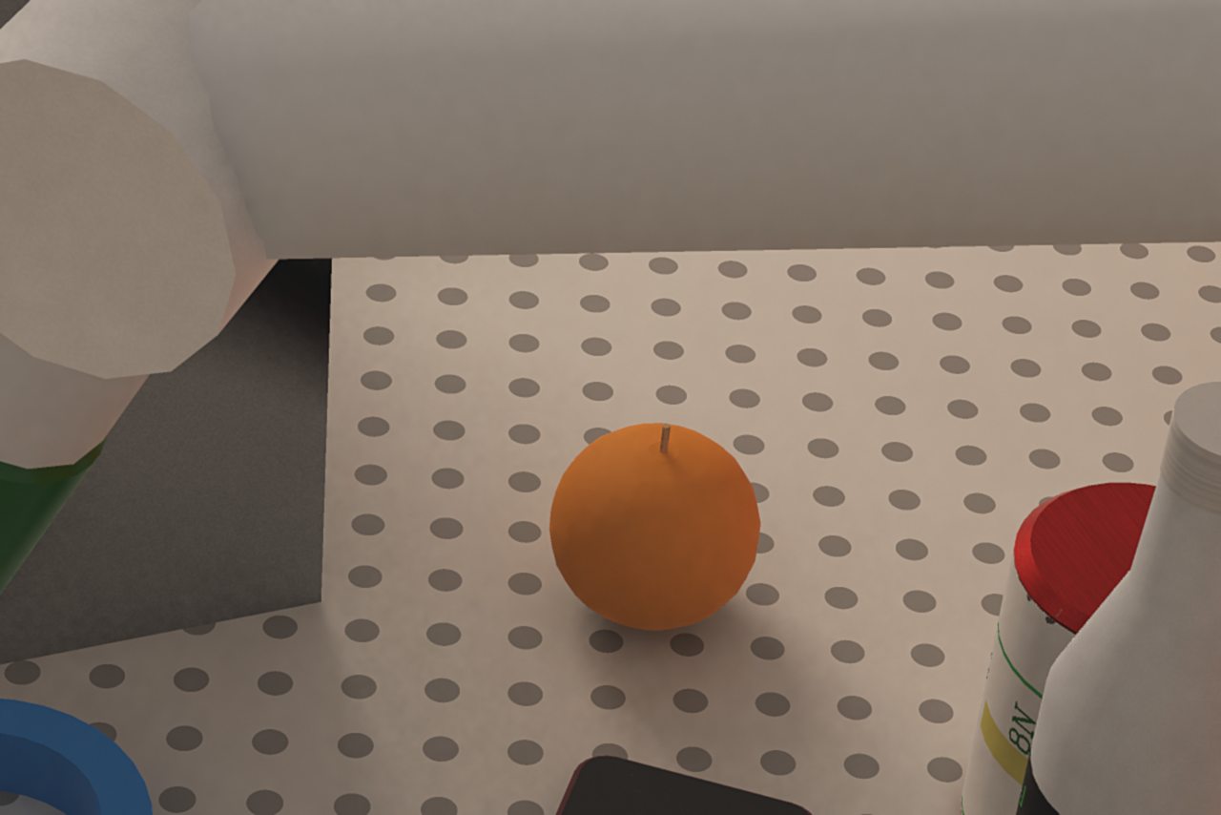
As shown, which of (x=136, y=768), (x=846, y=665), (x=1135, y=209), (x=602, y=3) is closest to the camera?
(x=1135, y=209)

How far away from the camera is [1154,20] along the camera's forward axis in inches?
18.44

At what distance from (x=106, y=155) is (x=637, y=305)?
60.9cm

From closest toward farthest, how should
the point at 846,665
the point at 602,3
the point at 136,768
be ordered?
the point at 602,3
the point at 136,768
the point at 846,665

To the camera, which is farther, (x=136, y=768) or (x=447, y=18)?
(x=136, y=768)

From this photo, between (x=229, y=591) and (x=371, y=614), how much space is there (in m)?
0.05

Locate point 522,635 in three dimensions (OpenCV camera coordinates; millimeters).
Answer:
(-28, 73, 1010)

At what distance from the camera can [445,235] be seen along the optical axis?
547 mm

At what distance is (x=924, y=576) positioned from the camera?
1049mm

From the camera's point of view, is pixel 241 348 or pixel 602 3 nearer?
pixel 602 3

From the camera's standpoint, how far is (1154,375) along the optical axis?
1147mm

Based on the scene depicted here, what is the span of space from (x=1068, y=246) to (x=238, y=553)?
379mm

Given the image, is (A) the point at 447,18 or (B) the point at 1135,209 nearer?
(B) the point at 1135,209

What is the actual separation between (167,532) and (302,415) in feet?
0.18

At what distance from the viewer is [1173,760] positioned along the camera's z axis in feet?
2.55

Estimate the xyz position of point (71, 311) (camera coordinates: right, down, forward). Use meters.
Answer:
(-0.099, -0.018, 0.578)

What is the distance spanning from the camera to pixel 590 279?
1.17 meters

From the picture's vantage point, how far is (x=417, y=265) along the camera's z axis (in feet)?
3.82

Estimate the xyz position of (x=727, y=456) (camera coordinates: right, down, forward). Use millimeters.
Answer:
(37, 16, 1002)

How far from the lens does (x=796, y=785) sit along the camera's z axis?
967 millimetres

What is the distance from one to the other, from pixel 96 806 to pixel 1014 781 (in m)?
0.27

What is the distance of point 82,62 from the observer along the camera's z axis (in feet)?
1.80

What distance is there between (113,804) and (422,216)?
40.4 centimetres
